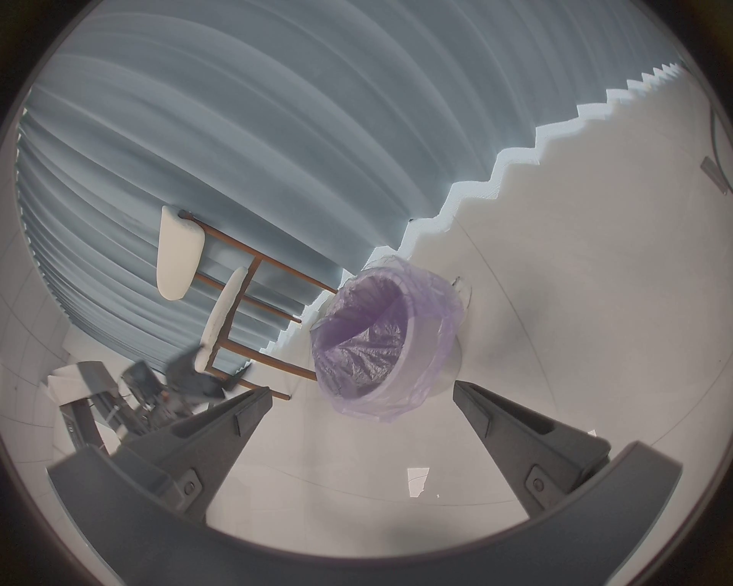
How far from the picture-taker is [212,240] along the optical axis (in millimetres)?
677

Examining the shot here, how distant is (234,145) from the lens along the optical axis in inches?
16.43

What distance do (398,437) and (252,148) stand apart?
0.822 metres

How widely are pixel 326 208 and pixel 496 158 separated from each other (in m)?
0.595

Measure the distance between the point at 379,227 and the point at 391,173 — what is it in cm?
17.4

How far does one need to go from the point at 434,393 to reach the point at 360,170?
2.102 ft

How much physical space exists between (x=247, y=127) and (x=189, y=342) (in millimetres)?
1601

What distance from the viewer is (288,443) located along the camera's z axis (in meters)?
0.706

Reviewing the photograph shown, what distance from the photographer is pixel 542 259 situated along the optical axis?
1.098 feet

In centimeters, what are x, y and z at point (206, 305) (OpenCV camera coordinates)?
(-85.7, 6.2, 88.9)

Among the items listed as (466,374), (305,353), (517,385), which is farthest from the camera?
(305,353)

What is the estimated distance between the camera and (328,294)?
986mm

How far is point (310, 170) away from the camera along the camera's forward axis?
18.02 inches

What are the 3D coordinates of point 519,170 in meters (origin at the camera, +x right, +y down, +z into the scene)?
(0.472, -0.378, 0.442)

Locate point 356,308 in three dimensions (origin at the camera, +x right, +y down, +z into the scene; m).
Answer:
(-0.016, 0.026, 0.370)

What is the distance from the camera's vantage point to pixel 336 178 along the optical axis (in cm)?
50.6

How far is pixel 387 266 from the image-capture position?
325 mm

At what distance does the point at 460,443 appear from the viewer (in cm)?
30.9

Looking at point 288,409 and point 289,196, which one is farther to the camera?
point 288,409

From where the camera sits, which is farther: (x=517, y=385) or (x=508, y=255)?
(x=508, y=255)

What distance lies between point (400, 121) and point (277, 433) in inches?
52.19

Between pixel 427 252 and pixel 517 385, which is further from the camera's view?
pixel 427 252

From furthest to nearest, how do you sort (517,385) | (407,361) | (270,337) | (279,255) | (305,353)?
(270,337)
(305,353)
(279,255)
(517,385)
(407,361)
